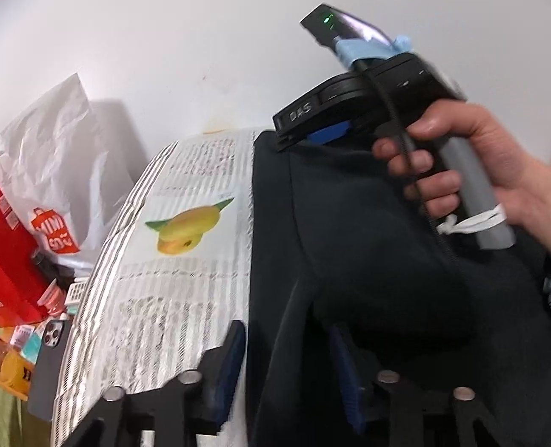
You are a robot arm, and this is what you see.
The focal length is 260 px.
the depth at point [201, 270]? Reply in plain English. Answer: Estimated at 18.6 centimeters.
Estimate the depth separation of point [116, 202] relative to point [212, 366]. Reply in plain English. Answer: Around 29.1 centimeters deeper.
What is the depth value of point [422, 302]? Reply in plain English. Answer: Maybe 13.2 centimeters.
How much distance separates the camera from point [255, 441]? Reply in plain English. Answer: It's about 8.3 centimeters away.
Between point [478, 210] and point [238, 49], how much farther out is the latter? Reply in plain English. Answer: By about 18.3 centimeters.
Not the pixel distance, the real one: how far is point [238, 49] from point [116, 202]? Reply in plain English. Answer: approx 30.2 centimeters
